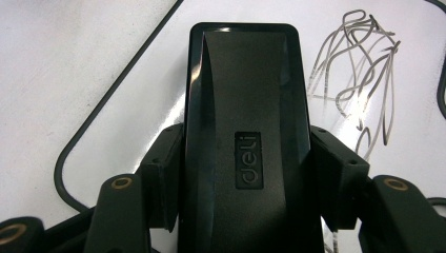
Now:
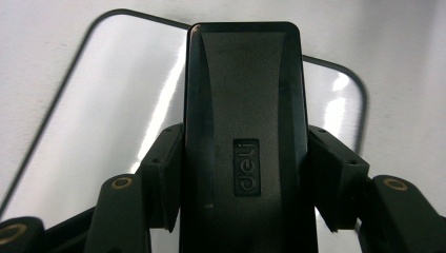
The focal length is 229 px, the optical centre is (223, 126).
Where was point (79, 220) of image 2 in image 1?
on the gripper
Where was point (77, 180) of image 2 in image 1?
hidden
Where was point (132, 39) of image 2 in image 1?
out of view
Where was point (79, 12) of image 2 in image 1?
out of view
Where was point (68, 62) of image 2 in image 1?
out of view
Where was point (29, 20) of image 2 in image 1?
out of view
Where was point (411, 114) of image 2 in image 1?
out of view
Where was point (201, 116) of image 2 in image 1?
moved
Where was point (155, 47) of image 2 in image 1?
out of view
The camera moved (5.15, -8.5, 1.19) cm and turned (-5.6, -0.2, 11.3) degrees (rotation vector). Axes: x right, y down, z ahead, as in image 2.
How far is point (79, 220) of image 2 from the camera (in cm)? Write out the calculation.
Same point in image 1: it moves with the camera, so can't triangulate
Depth by eye: about 5.6 cm
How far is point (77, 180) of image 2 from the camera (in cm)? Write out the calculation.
Same point in image 1: hidden, so can't triangulate
Depth by eye: about 11.8 cm
